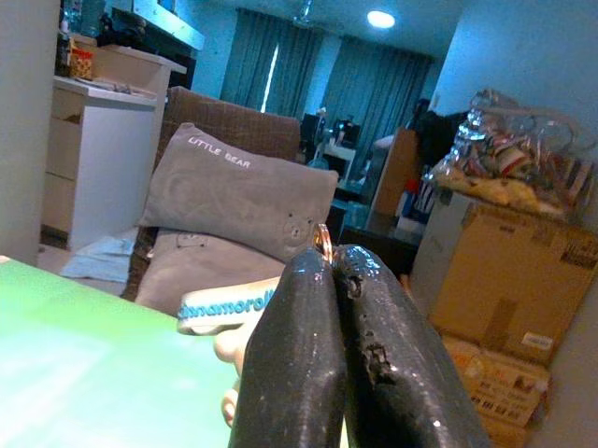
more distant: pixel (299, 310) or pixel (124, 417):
pixel (124, 417)
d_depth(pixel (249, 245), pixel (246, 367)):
82 centimetres
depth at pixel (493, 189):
95 centimetres
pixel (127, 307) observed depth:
53 centimetres
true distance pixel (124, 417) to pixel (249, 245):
54 centimetres
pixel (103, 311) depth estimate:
51 centimetres
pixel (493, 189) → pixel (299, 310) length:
102 centimetres
